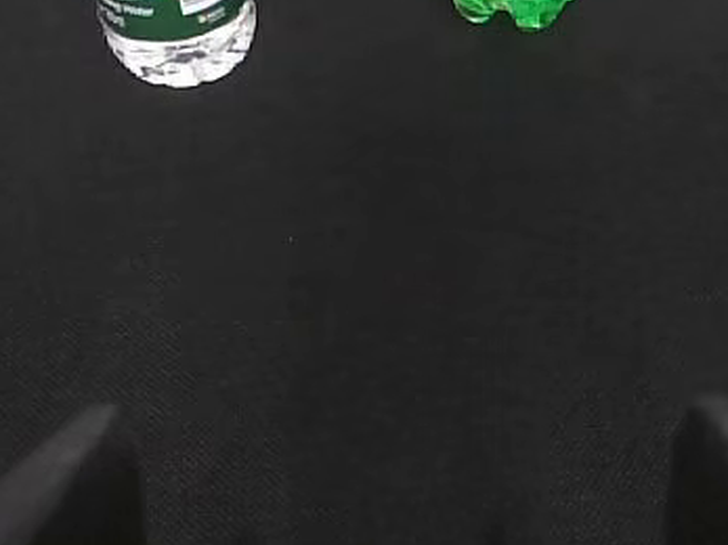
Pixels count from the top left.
Prompt: Is it the case that the spot at pixel (680, 525) lies farther from the camera than the spot at pixel (437, 95)?
Response: No

Prompt: From where this photo was taken, how far away is the spot at pixel (701, 504) in metres?
Response: 0.110

Prompt: The spot at pixel (456, 59) or the spot at pixel (265, 472), which one's closer?
Response: spot at pixel (265, 472)

Prompt: Camera distance of the spot at pixel (156, 240) in metres?
Response: 0.333

Prompt: the depth at the spot at pixel (475, 388) in metres?
Response: 0.296

